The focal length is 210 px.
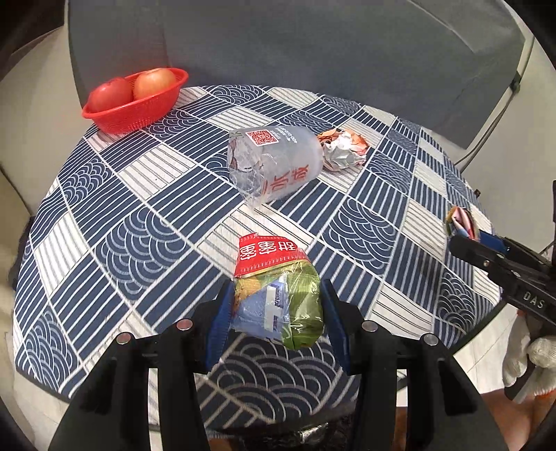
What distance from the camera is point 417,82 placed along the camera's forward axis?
37.2 centimetres

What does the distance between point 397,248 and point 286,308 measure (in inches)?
7.17

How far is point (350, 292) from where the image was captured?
0.187 metres

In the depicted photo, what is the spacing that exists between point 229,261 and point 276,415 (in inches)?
5.34

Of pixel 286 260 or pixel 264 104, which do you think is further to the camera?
pixel 264 104

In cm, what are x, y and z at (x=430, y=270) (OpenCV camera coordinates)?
(18.9, 4.9, 21.7)

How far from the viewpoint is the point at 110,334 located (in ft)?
0.406

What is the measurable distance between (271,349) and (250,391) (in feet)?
0.128

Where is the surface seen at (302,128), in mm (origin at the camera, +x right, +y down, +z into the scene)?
(25, -109, 207)

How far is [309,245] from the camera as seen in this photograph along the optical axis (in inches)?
8.17

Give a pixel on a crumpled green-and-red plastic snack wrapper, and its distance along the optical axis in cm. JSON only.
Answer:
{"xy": [278, 288], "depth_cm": 11.0}

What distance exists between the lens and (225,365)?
13.6cm

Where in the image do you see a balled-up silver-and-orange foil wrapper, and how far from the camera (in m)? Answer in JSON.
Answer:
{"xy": [344, 147], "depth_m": 0.238}

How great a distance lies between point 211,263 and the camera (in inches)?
7.12

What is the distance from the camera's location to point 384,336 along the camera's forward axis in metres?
0.068

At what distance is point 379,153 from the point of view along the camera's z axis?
0.336 metres

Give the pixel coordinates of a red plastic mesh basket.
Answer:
[136, 104]

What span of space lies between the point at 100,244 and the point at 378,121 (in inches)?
22.17

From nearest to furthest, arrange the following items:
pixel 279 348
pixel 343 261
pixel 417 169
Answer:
pixel 279 348
pixel 343 261
pixel 417 169
